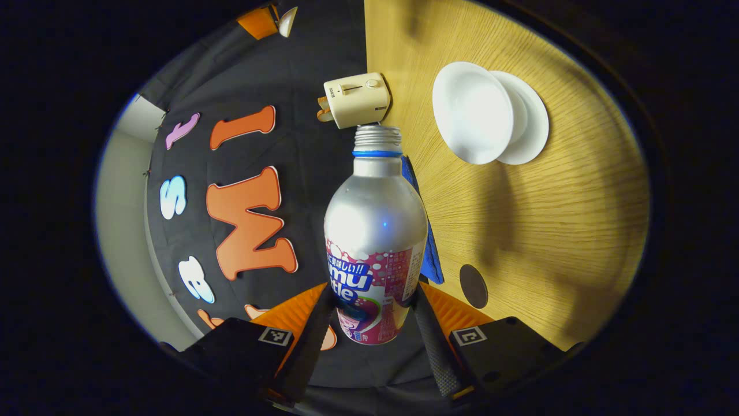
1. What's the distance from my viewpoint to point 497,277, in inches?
7.3in
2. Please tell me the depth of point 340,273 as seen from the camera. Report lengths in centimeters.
10.3cm
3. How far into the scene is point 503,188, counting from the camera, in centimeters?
15.6cm
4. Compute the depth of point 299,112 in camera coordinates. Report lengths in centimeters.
48.4cm
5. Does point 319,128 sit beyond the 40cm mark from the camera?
yes
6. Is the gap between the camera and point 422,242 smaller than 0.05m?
no
